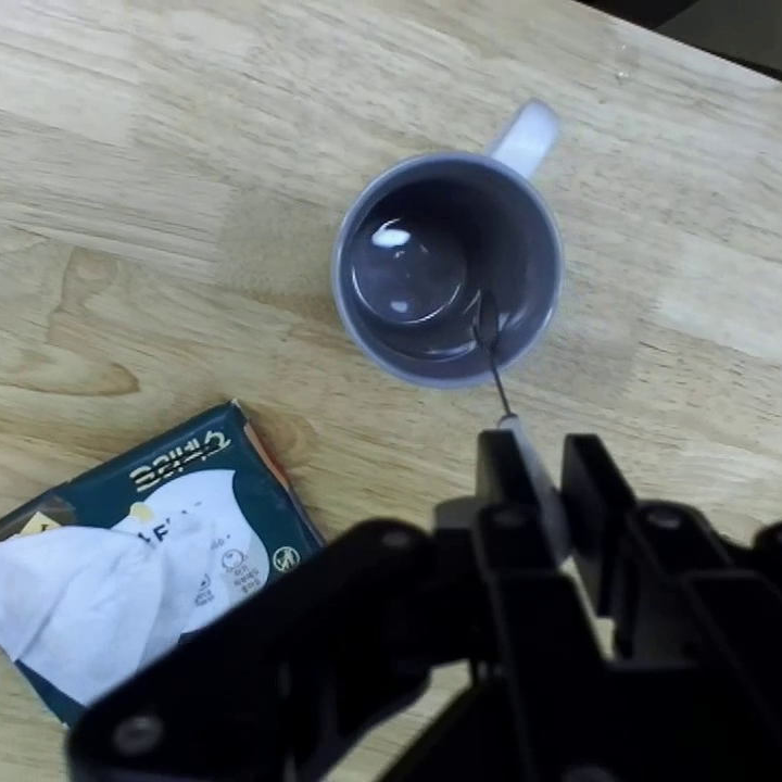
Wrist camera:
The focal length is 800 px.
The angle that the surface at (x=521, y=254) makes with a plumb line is 5 deg.
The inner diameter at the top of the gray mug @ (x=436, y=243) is 7.7 centimetres.
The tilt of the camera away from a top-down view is 11 deg.
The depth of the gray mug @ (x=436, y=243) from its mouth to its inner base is 12.1 centimetres.
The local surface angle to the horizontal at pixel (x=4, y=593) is 3 deg.
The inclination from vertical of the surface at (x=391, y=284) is 89 deg.
